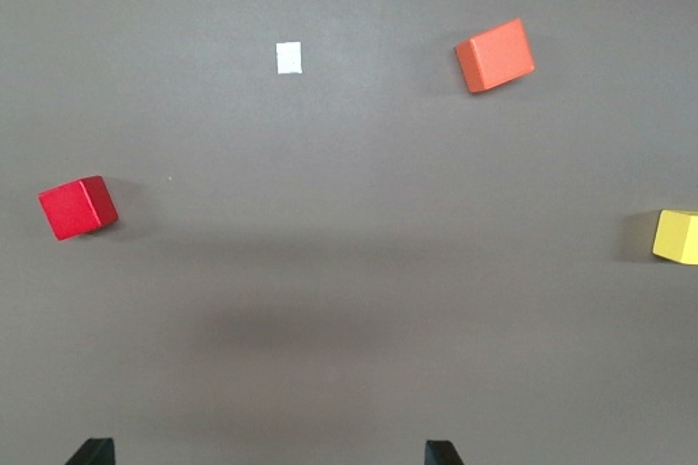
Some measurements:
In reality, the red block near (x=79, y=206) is 6.2 cm wide.
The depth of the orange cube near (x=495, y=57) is 47.8 cm.
